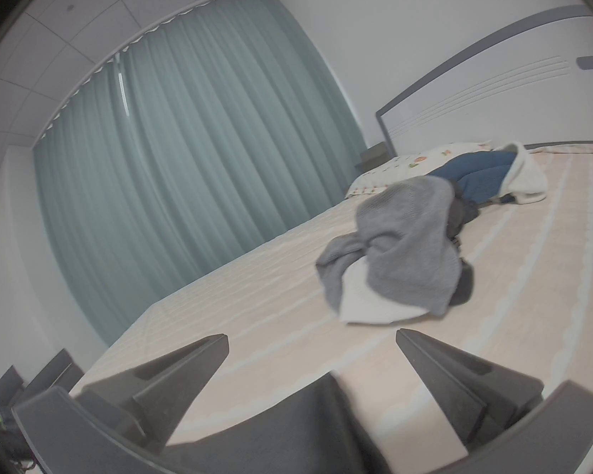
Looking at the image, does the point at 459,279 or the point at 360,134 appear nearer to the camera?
the point at 459,279

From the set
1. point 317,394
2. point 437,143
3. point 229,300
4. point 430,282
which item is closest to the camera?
point 317,394

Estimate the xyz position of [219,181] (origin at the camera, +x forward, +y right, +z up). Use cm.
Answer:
(129.0, -57.3, 41.2)

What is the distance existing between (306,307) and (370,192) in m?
0.744

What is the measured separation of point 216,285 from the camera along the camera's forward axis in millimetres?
693

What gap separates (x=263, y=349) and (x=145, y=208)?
158.4cm

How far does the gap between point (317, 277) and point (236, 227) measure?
44.42 inches

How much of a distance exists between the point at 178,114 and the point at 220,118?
1.194ft

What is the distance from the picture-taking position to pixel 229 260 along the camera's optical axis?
138.8 centimetres

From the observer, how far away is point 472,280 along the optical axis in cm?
14.7

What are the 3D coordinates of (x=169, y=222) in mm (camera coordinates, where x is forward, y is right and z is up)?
(1279, -986, 114)

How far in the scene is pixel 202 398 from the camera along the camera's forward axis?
17.8cm

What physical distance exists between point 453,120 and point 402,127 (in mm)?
352

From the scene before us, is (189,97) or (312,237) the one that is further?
(189,97)

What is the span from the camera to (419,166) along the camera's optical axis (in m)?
0.544

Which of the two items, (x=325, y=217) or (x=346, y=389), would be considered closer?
(x=346, y=389)

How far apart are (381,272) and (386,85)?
4.135 feet

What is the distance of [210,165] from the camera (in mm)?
1263

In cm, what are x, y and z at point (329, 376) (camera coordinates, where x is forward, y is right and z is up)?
(14.5, 3.0, -13.1)

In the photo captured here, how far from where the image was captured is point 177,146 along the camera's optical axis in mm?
1199

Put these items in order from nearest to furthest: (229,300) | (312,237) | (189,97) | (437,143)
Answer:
1. (229,300)
2. (312,237)
3. (437,143)
4. (189,97)

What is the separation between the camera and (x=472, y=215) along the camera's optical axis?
25.2 centimetres

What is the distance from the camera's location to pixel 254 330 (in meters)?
0.287
